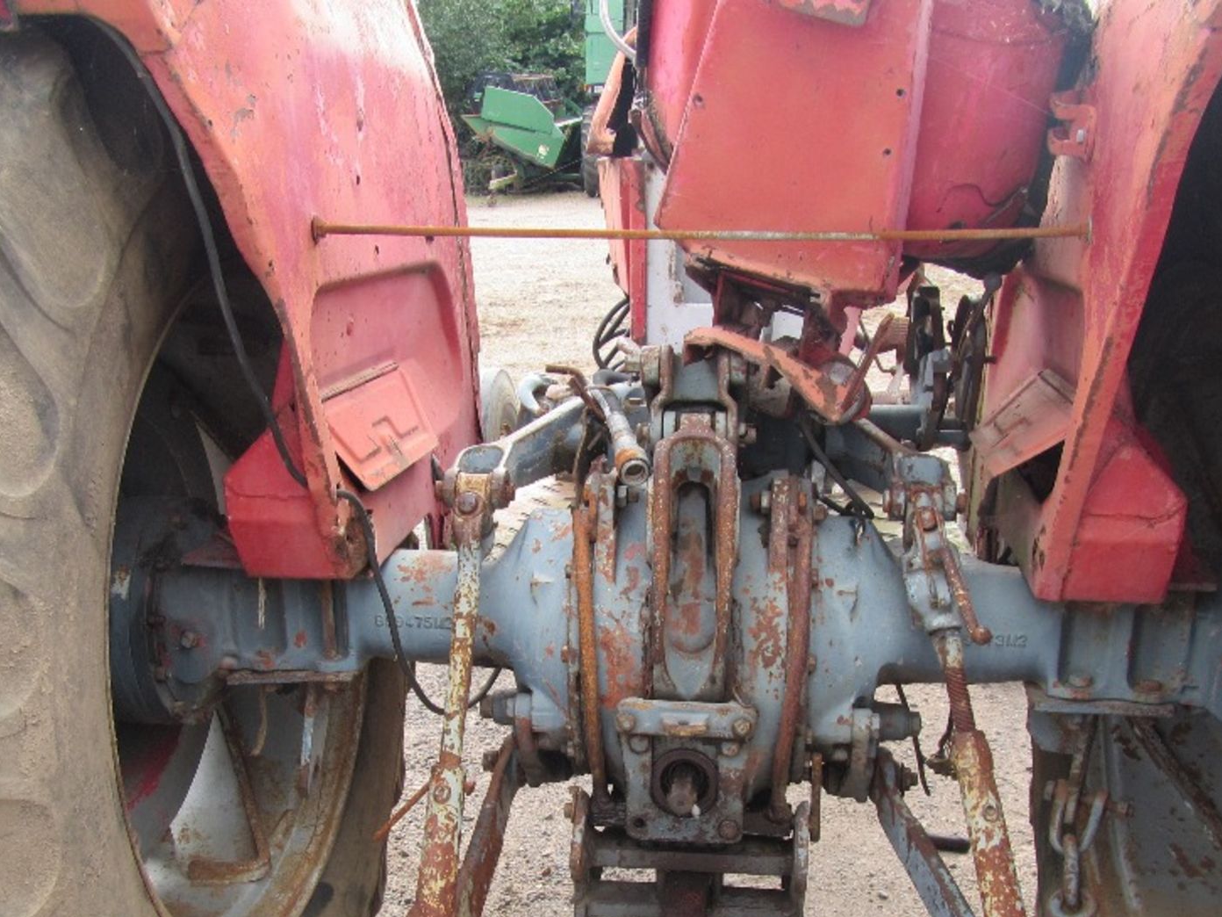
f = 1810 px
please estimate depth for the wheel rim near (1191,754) 7.4 ft
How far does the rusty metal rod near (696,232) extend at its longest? 2.6 ft
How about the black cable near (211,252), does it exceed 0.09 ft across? no
